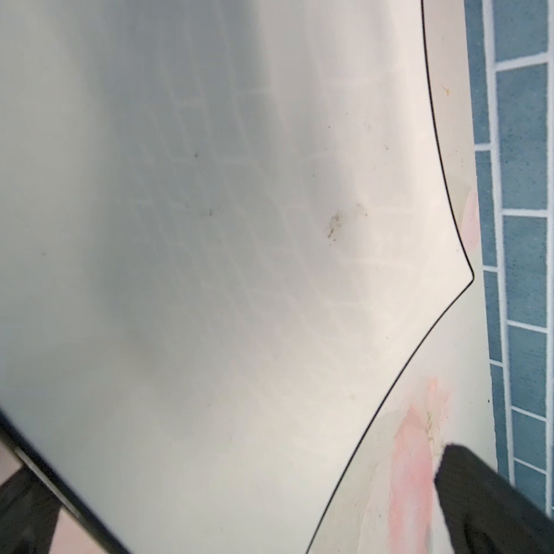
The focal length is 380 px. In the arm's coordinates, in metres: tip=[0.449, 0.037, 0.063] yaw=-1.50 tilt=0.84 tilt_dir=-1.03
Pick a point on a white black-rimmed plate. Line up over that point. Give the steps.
White black-rimmed plate: at (130, 163)
Going straight down, the gripper lands at: (139, 391)
Error right in the image ≈ -0.001 m
Error up in the image ≈ 0.069 m
Image right, in the arm's axes = (cos(yaw), sin(yaw)) = (cos(-1.50), sin(-1.50)) = (0.071, -0.997)
Image up, in the arm's axes = (-sin(yaw), cos(yaw)) = (0.997, 0.071)
Move = error right × image right + error up × image up = -0.001 × (0.071, -0.997) + 0.069 × (0.997, 0.071) = (0.069, 0.006) m
Goal = tip + move = (0.449, 0.037) + (0.069, 0.006) = (0.518, 0.043) m
Distance to move = √(0.069² + 0.006²) = 0.069 m
Lined up before moving (within 0.02 m)? 0.069 ≥ 0.02, so no
